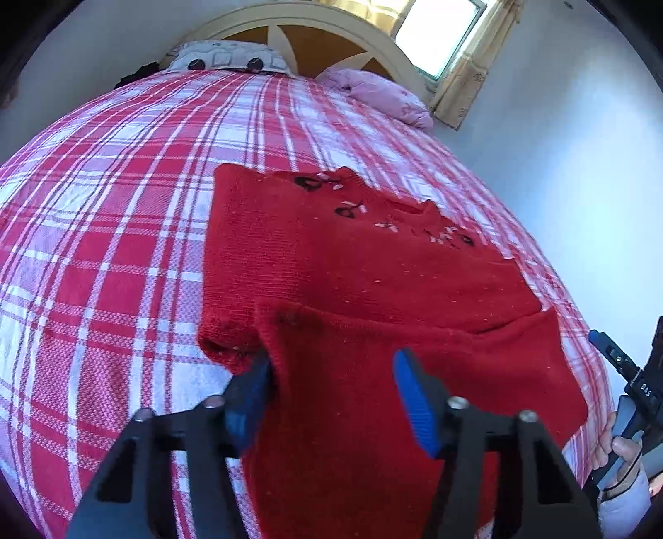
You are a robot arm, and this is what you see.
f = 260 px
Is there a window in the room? Yes, there is a window at the top of the picture, behind the bed.
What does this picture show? A red knit sweater lies on a bed with a plaid cover while black gripper fingers with blue tips reach toward it, and a hand holding another device is visible at the right.
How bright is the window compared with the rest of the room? The window is much brighter than the room and looks washed out to white.
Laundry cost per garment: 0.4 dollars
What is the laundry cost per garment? 0.4 dollars
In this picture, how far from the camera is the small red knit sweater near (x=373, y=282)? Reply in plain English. The distance from the camera to the small red knit sweater near (x=373, y=282) comes out to 0.18 metres.
